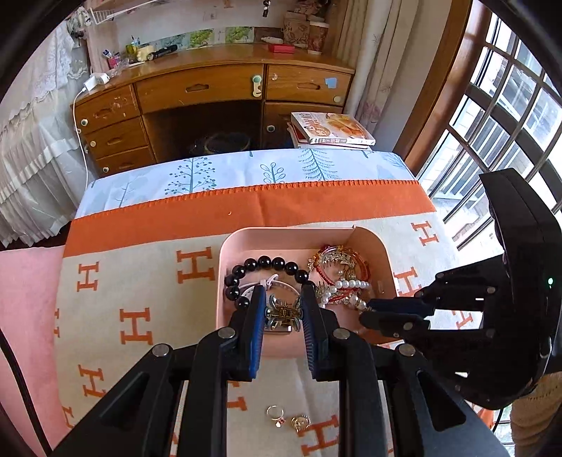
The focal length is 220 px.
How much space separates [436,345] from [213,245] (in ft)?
0.810

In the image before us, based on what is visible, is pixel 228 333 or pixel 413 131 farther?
pixel 413 131

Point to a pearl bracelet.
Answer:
(347,284)

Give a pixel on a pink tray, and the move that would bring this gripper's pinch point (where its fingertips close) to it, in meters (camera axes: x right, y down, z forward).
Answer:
(231, 246), offset (-0.050, -0.026, 0.090)

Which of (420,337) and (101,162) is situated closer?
(420,337)

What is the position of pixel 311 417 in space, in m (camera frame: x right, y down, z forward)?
(0.033, 0.185, 0.164)

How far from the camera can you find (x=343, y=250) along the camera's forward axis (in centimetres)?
25.4

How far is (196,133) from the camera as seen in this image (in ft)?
3.180

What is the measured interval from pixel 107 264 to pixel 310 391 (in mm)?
296

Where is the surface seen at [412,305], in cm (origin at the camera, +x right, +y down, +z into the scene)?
(10.3, 5.2, 13.8)

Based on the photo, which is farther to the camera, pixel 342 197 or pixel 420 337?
pixel 342 197

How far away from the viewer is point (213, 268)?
0.793ft

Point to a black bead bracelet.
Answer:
(270,264)

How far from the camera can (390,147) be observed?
75.0cm

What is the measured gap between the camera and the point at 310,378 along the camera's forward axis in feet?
0.615

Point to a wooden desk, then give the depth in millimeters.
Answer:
(210, 88), 620 millimeters

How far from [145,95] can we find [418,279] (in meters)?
0.970

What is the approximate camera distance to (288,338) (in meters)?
0.207

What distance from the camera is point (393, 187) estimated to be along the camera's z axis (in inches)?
13.48

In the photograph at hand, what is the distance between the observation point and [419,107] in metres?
0.530

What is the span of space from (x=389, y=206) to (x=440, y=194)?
48.67 inches
